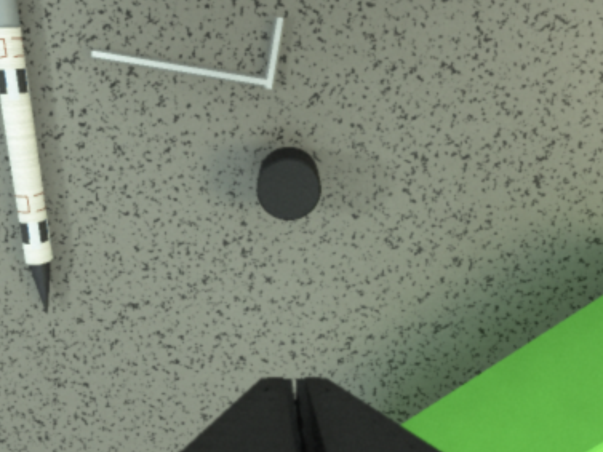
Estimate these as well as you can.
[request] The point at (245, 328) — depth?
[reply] Somewhere near 26.3 centimeters.
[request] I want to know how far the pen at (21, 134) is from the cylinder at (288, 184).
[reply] Straight line: 10.3 centimeters.
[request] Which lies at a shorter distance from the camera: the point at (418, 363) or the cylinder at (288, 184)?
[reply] Closer: the cylinder at (288, 184)
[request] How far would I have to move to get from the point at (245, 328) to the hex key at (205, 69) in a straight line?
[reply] Close to 10.9 centimeters.
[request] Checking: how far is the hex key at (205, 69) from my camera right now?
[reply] Looks like 22.6 centimeters.
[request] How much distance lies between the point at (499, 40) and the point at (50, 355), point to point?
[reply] About 22.4 centimeters apart.
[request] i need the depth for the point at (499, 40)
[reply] It's 22.9 centimeters away.
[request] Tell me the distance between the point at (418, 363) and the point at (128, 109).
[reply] The distance is about 16.0 centimeters.
